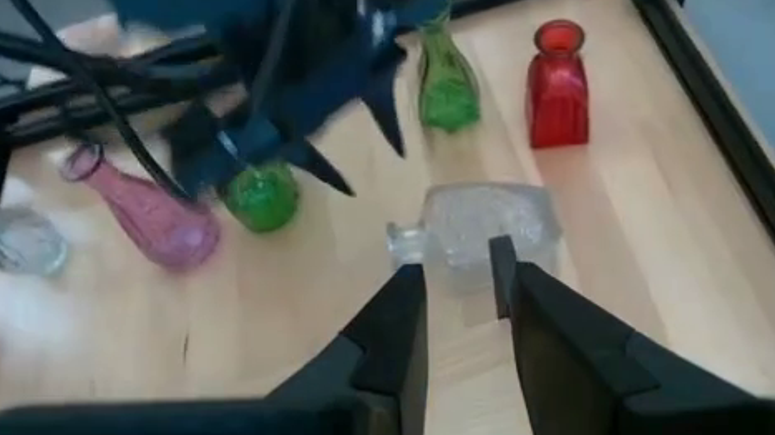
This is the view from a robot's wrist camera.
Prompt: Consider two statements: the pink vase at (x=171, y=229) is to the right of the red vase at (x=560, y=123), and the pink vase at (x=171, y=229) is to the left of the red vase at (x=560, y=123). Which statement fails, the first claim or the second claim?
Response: the first claim

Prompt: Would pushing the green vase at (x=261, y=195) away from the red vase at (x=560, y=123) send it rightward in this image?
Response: no

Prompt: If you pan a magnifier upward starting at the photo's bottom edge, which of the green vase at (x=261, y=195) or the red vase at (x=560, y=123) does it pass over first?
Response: the green vase

